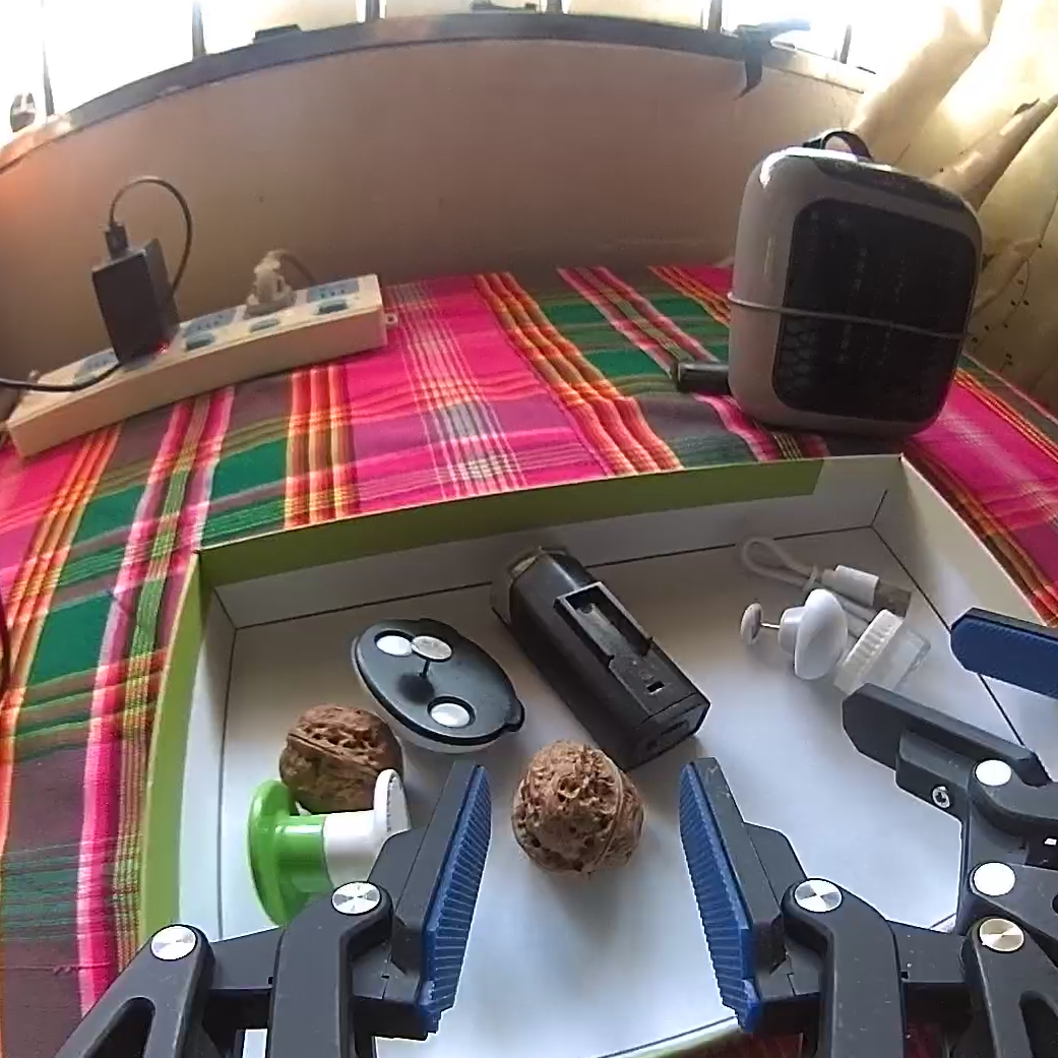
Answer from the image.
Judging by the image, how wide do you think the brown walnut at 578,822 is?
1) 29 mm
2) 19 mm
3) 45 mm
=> 1)
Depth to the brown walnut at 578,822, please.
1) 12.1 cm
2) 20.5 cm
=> 1)
